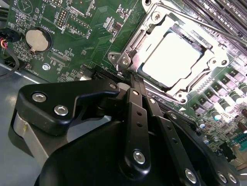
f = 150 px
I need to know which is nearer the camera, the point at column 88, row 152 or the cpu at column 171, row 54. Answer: the point at column 88, row 152
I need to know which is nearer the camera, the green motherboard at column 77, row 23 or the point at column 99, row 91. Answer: the point at column 99, row 91
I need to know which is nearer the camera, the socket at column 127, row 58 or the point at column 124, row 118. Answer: the point at column 124, row 118
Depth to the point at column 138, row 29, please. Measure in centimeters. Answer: 13.2 centimeters
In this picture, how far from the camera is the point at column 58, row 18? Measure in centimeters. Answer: 13.3 centimeters
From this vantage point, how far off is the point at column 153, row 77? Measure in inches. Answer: 6.0 inches
